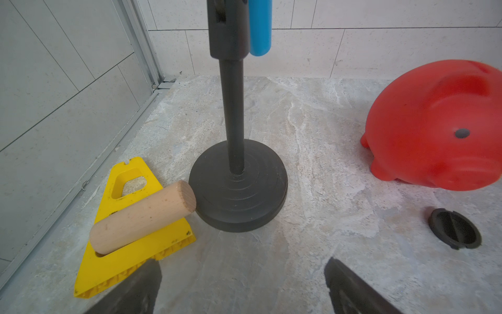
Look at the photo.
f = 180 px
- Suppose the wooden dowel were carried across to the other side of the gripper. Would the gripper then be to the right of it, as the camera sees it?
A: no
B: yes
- A
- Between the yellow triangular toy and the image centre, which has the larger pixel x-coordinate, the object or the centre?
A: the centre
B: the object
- A
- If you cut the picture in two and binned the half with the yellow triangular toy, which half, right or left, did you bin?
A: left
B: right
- A
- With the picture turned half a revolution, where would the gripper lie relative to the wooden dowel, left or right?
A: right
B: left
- B
